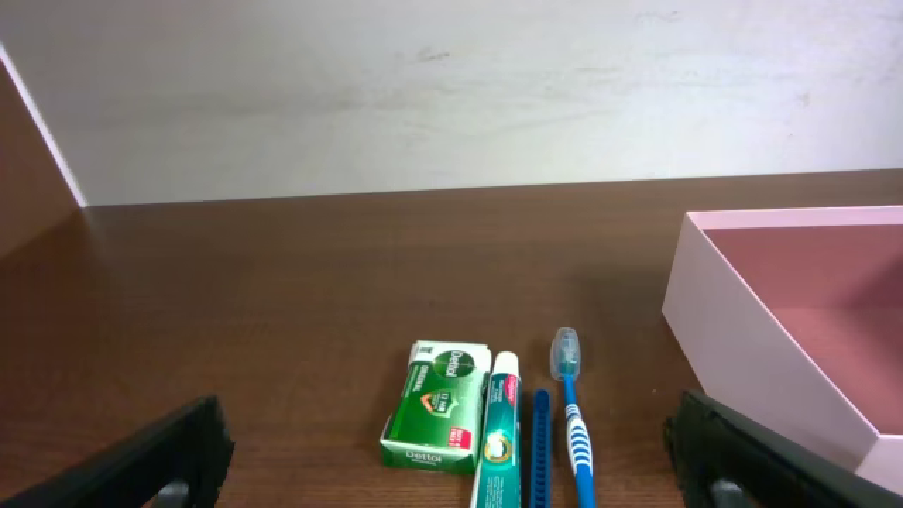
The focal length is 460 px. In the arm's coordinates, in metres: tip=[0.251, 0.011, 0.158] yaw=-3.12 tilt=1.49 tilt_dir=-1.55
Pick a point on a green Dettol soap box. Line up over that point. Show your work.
Green Dettol soap box: at (433, 425)
Where the gripper would land: below the image
Gap right in the image ≈ -0.019 m
Gap up in the image ≈ 0.113 m
Image right, in the arm's axes = (cos(yaw), sin(yaw)) = (cos(-3.12), sin(-3.12)) = (-1.000, -0.022)
Image up, in the arm's axes = (-sin(yaw), cos(yaw)) = (0.022, -1.000)
Move = gap right × image right + gap up × image up = -0.019 × (-1.000, -0.022) + 0.113 × (0.022, -1.000) = (0.021, -0.113) m
Target = tip + move = (0.251, 0.011) + (0.021, -0.113) = (0.272, -0.102) m
Length of the move = √(0.021² + (-0.113)²) = 0.115 m
Lined up before the move (within 0.02 m)? 0.115 ≥ 0.02, so no
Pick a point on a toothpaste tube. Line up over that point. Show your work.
Toothpaste tube: at (497, 486)
Where the gripper would land: below the image
Gap right in the image ≈ 0.017 m
Gap up in the image ≈ 0.084 m
Image right, in the arm's axes = (cos(yaw), sin(yaw)) = (cos(-3.12), sin(-3.12)) = (-1.000, -0.022)
Image up, in the arm's axes = (-sin(yaw), cos(yaw)) = (0.022, -1.000)
Move = gap right × image right + gap up × image up = 0.017 × (-1.000, -0.022) + 0.084 × (0.022, -1.000) = (-0.015, -0.084) m
Target = tip + move = (0.251, 0.011) + (-0.015, -0.084) = (0.236, -0.073) m
Length of the move = √((-0.015)² + (-0.084)²) = 0.085 m
Lined up before the move (within 0.02 m)? 0.085 ≥ 0.02, so no
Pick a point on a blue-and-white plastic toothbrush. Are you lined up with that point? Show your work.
Blue-and-white plastic toothbrush: at (566, 346)
Where the gripper would land: below the image
Gap right in the image ≈ 0.074 m
Gap up in the image ≈ 0.181 m
Image right, in the arm's axes = (cos(yaw), sin(yaw)) = (cos(-3.12), sin(-3.12)) = (-1.000, -0.022)
Image up, in the arm's axes = (-sin(yaw), cos(yaw)) = (0.022, -1.000)
Move = gap right × image right + gap up × image up = 0.074 × (-1.000, -0.022) + 0.181 × (0.022, -1.000) = (-0.070, -0.183) m
Target = tip + move = (0.251, 0.011) + (-0.070, -0.183) = (0.181, -0.172) m
Length of the move = √((-0.070)² + (-0.183)²) = 0.196 m
Lined up (within 0.02 m)? 0.196 ≥ 0.02, so no
